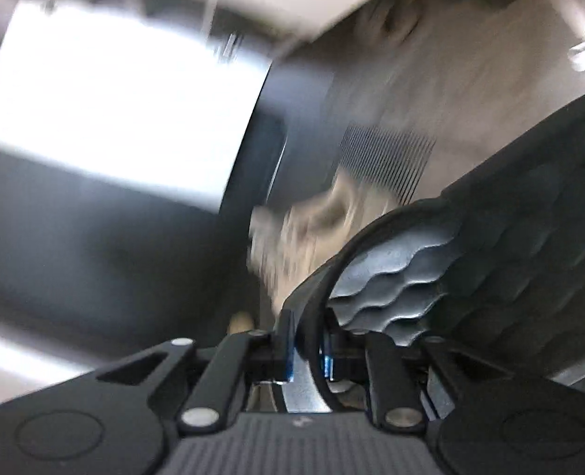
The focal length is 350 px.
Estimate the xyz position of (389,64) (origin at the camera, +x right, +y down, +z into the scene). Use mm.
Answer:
(181, -328, 584)

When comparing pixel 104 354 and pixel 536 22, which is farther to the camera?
pixel 104 354

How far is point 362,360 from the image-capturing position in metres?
0.092

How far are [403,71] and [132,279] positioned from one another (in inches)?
40.99

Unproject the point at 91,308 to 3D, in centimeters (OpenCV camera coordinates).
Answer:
(-74.1, 25.8, 110.9)

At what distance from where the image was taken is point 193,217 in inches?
43.26

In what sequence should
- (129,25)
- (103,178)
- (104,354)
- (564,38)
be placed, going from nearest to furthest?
(564,38) → (129,25) → (103,178) → (104,354)

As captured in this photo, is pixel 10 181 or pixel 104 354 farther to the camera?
pixel 104 354

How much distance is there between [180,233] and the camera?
1.105 metres

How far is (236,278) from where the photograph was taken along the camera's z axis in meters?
1.198

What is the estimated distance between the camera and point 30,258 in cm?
99.3

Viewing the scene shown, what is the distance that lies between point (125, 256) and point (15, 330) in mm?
547

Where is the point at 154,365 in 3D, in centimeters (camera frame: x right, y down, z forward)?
(-3.3, 3.0, 7.4)

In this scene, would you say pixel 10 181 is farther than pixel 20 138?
Yes

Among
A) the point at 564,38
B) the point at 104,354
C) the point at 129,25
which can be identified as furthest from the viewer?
the point at 104,354

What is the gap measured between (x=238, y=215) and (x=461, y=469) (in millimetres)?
1117

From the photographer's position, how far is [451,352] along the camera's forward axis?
77mm

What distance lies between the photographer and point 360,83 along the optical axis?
0.681 meters

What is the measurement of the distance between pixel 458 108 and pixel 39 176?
3.874ft

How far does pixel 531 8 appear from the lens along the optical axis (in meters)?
0.274

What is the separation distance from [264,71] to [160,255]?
67.4 cm

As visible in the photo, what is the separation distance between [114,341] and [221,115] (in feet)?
3.053

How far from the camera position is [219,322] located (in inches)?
48.47
